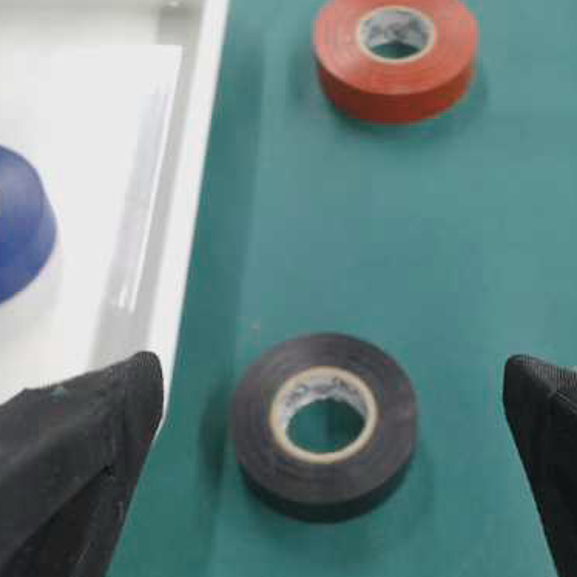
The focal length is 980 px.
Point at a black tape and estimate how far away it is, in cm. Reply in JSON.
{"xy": [340, 488], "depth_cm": 32.5}
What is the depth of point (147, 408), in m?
0.157
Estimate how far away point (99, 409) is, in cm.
13.2
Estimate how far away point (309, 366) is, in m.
0.350
